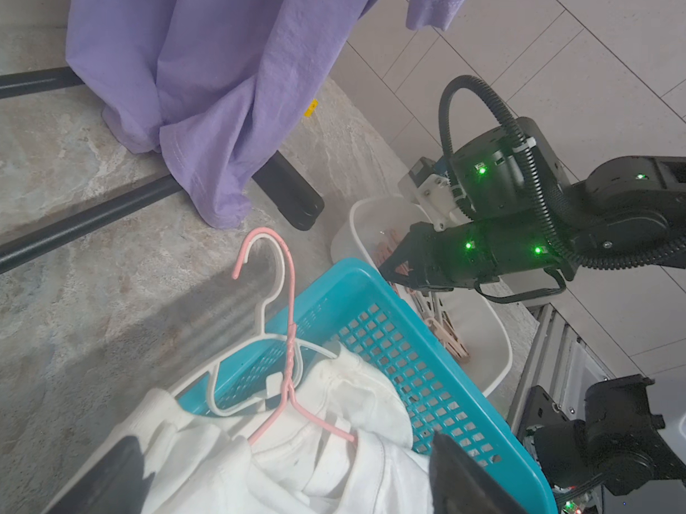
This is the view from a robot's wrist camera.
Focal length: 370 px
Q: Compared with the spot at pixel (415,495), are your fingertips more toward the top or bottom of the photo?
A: top
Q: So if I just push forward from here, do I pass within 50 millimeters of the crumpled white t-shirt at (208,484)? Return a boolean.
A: false
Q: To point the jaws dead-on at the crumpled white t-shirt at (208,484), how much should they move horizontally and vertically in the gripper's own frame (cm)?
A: 3.8 centimeters to the left and 9.2 centimeters down
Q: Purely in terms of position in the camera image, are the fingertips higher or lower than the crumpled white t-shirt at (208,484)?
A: higher
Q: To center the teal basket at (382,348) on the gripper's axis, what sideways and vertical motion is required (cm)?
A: 8.9 centimeters to the right and 16.2 centimeters down
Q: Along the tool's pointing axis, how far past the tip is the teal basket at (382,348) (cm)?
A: about 20.8 centimeters
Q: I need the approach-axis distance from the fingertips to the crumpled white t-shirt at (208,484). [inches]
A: about 1.8 inches
